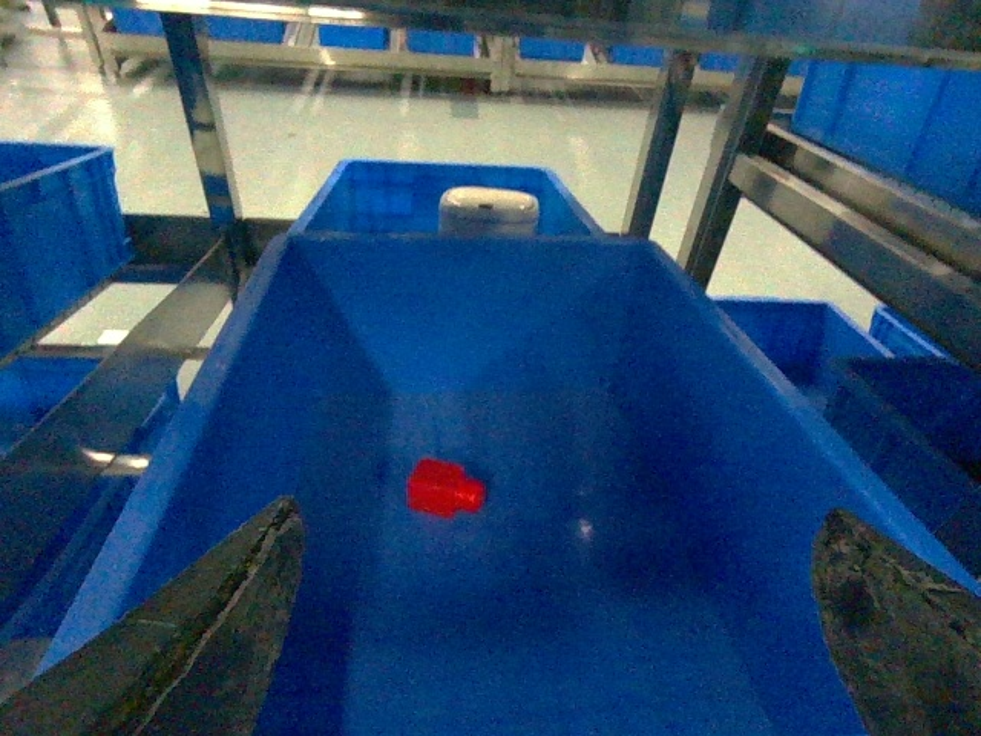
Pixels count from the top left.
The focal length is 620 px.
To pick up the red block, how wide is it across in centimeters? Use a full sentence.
To fit around the red block, the fingers should spread 4.5 cm.
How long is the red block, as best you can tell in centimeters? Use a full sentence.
The length of the red block is about 6.4 cm.
